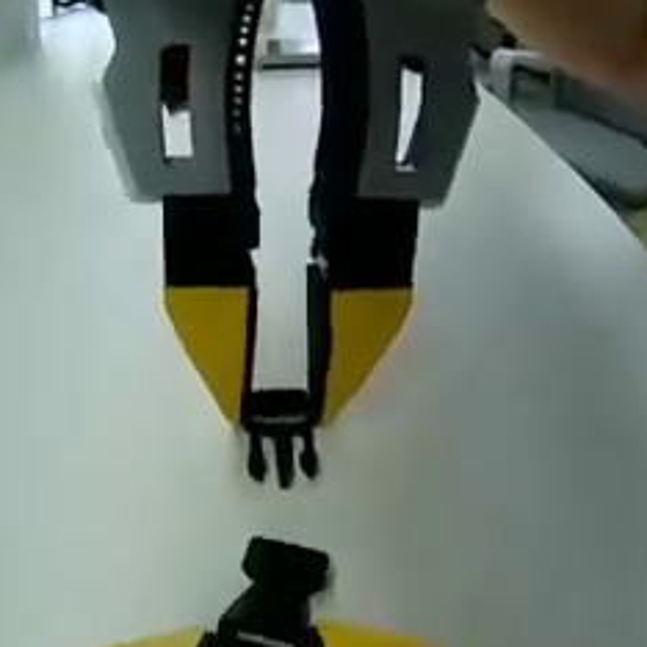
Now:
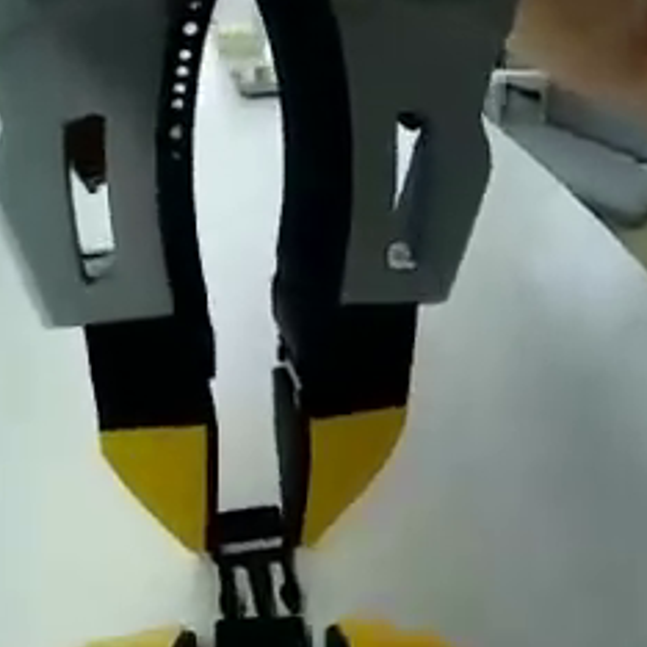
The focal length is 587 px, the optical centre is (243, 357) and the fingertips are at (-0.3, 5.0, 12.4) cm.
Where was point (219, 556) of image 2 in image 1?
[250, 425]
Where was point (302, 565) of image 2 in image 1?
[321, 440]
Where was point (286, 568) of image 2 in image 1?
[306, 440]
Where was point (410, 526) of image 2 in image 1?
[417, 421]
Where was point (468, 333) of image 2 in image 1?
[473, 268]
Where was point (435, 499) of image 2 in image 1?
[440, 400]
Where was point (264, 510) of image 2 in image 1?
[291, 391]
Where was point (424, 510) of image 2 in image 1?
[429, 408]
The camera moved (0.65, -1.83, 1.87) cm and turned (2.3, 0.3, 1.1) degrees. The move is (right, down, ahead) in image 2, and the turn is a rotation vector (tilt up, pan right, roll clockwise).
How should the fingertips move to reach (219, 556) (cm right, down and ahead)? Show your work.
Same point in image 1: (250, 425)
Lens distortion: too large to triangulate
Estimated depth ≈ 13.3 cm
Right of the camera ≈ -0.6 cm
Down from the camera ≈ 4.7 cm
From the fingertips = (right, down, depth) − fingertips = (-0.6, 4.7, 13.3) − (-0.3, 5.0, 12.4) = (-0.3, -0.3, 0.9) cm
Between the fingers? maybe
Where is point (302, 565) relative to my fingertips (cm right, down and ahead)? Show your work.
Same point in image 1: (321, 440)
Lens distortion: too large to triangulate
Estimated depth ≈ 13.4 cm
Right of the camera ≈ 1.4 cm
Down from the camera ≈ 5.0 cm
From the fingertips = (right, down, depth) − fingertips = (1.4, 5.0, 13.4) − (-0.3, 5.0, 12.4) = (1.7, 0.0, 1.0) cm
Between the fingers? maybe
